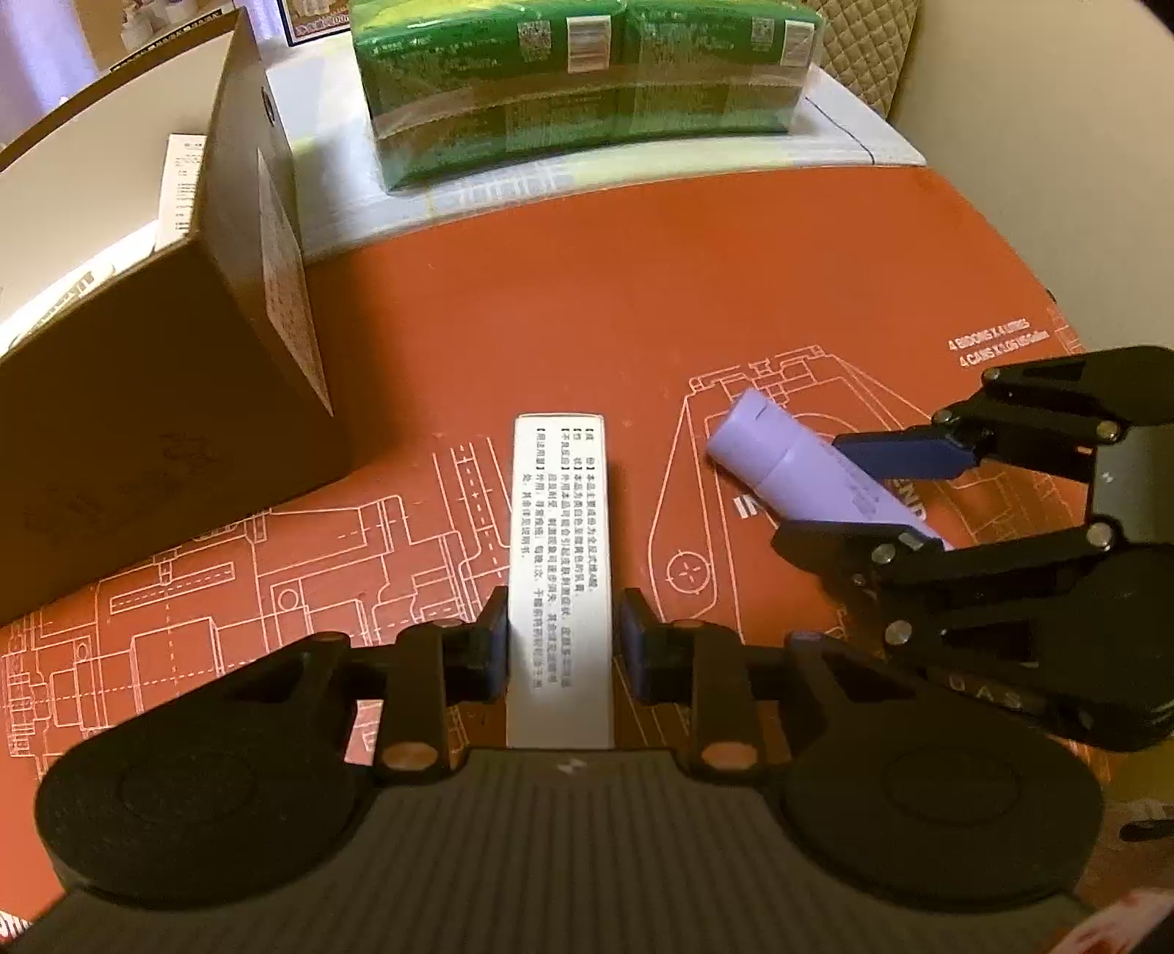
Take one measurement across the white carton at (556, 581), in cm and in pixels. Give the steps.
Physical size: about 2.6 cm
Edge pixels: (507, 581), (611, 581)
Size in pixels = 611 - 507 = 104 px
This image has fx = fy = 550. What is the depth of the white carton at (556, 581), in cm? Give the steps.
Depth = focal length * physical size / size in pixels = 550 * 2.6 / 104 = 13.8 cm
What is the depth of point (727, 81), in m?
0.25
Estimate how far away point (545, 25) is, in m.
0.20
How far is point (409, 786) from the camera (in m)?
0.06
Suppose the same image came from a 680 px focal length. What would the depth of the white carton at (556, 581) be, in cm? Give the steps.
Depth = focal length * physical size / size in pixels = 680 * 2.6 / 104 = 17.0 cm
